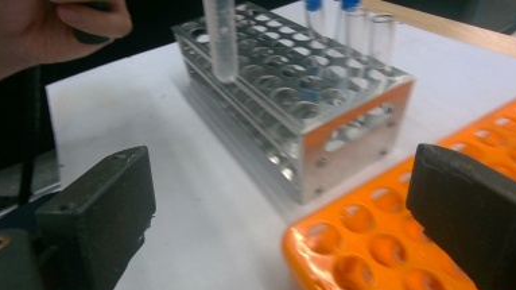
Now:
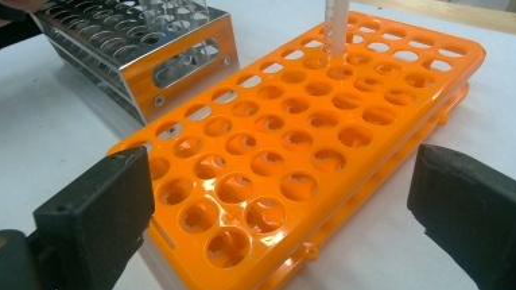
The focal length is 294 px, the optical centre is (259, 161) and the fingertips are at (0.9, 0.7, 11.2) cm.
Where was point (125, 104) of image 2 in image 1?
[282, 163]
